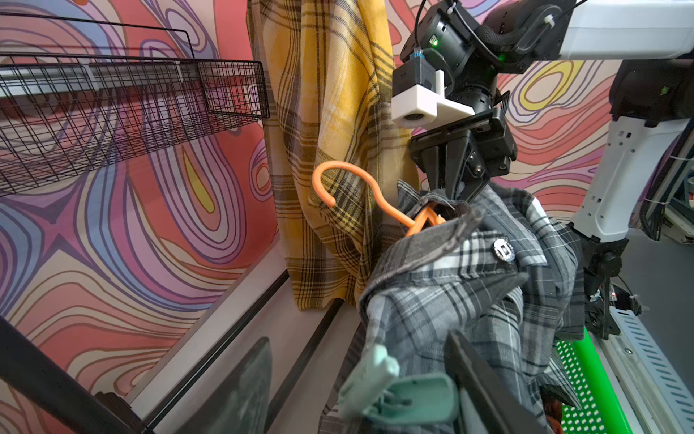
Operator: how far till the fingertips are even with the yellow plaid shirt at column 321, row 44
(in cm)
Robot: Approx. 25.3 cm
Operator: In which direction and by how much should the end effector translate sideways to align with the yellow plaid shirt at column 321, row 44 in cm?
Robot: Left: 2.9 cm
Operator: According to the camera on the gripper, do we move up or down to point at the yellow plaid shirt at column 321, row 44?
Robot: Up
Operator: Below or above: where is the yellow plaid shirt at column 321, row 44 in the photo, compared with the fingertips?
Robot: Above
